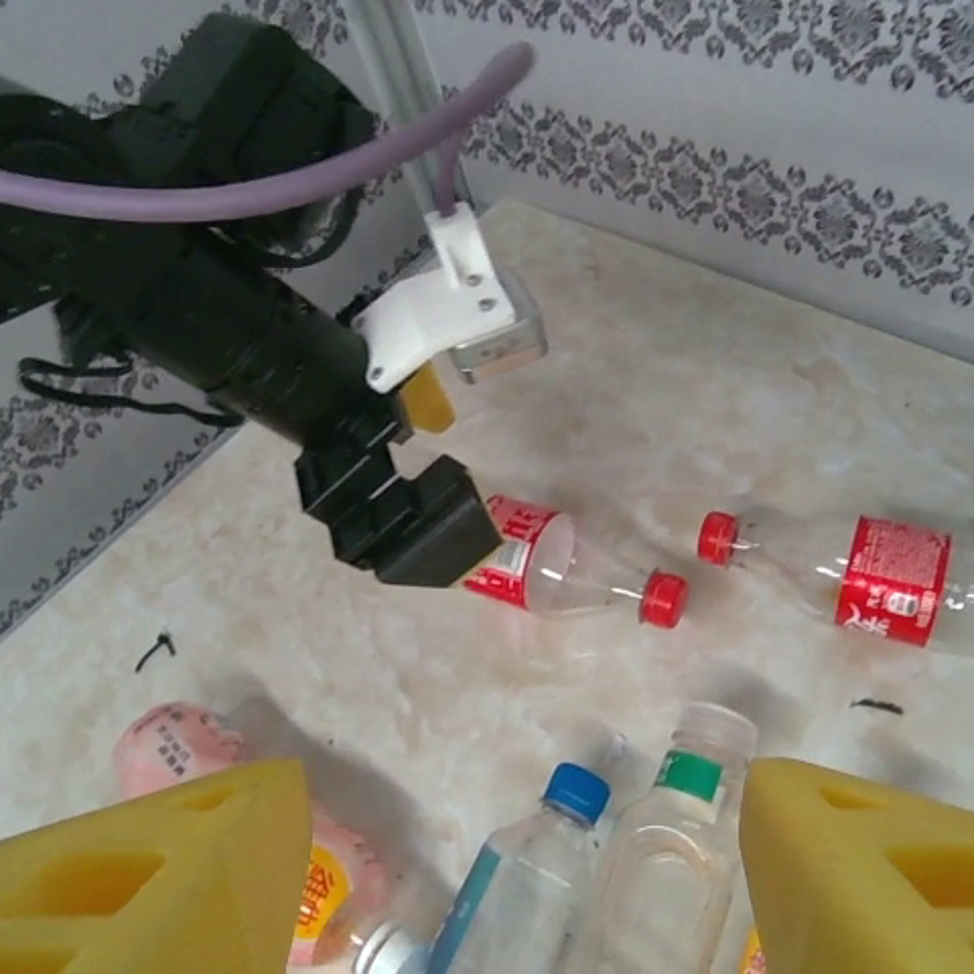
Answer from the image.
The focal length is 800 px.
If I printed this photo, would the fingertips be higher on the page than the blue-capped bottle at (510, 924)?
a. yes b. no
a. yes
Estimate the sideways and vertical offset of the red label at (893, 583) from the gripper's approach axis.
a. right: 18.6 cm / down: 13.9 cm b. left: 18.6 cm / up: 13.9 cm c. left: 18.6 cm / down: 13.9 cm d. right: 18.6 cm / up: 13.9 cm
a. right: 18.6 cm / down: 13.9 cm
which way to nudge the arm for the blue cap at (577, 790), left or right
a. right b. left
a. right
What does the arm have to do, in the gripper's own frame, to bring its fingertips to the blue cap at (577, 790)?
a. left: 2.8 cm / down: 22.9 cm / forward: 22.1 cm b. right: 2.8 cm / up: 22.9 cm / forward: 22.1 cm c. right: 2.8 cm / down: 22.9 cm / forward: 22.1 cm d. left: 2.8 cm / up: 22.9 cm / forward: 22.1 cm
c. right: 2.8 cm / down: 22.9 cm / forward: 22.1 cm
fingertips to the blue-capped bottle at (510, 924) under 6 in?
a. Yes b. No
b. No
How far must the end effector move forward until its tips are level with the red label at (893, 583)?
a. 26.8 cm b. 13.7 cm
a. 26.8 cm
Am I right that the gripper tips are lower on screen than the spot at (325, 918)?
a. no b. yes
a. no
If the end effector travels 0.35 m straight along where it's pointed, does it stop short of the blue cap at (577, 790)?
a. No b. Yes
a. No
